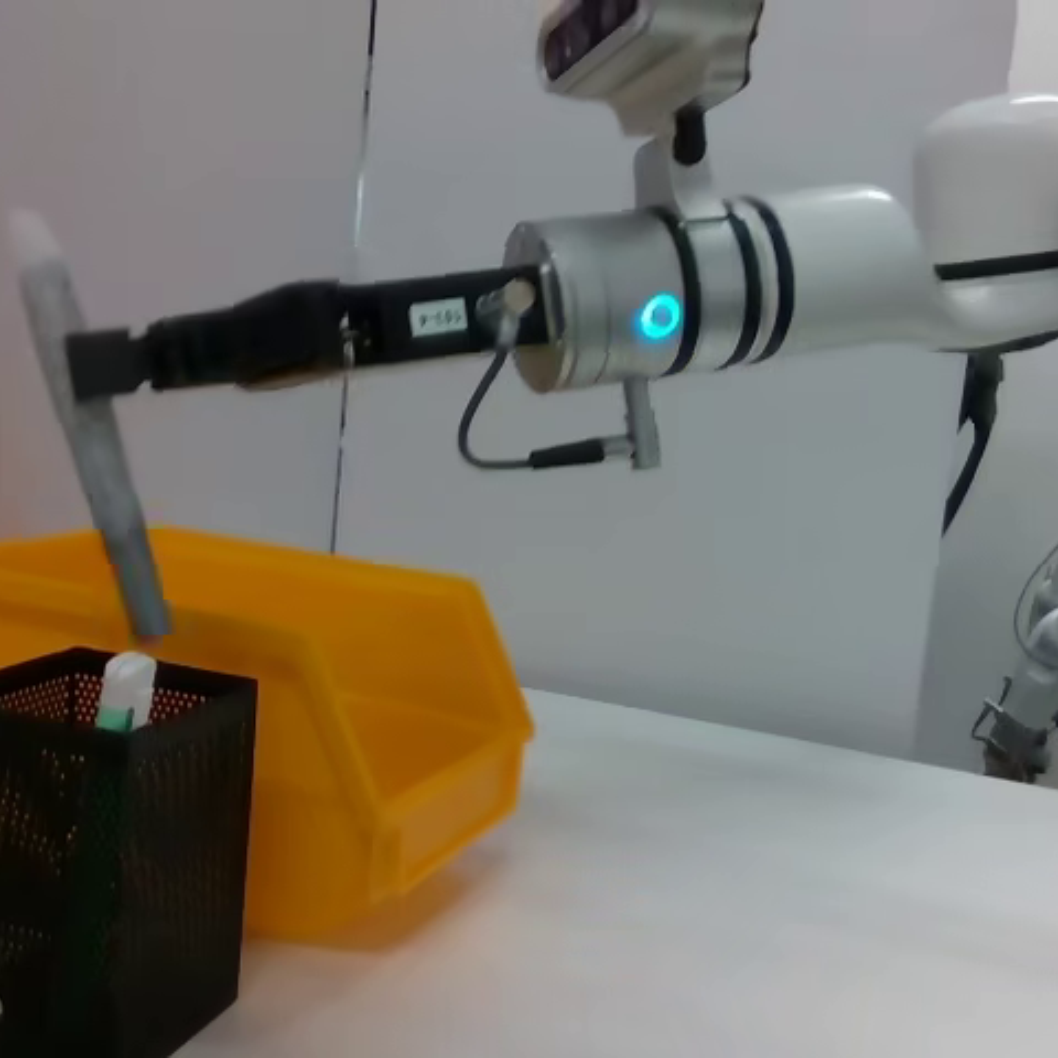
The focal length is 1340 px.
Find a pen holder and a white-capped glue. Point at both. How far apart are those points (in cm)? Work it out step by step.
Pen holder: at (82, 849), depth ≈ 38.1 cm
White-capped glue: at (126, 695), depth ≈ 37.2 cm
Offset across the image ≈ 4.7 cm
Depth offset = 38.1 − 37.2 = 0.9 cm
Straight-line distance = √(offset across the image² + depth offset²) = √(4.7² + 0.9²) = 4.8 cm
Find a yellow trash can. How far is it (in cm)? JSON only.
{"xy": [395, 728], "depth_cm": 59.7}
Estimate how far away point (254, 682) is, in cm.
43.7
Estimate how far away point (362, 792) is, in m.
0.462
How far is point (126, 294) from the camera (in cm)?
69.8
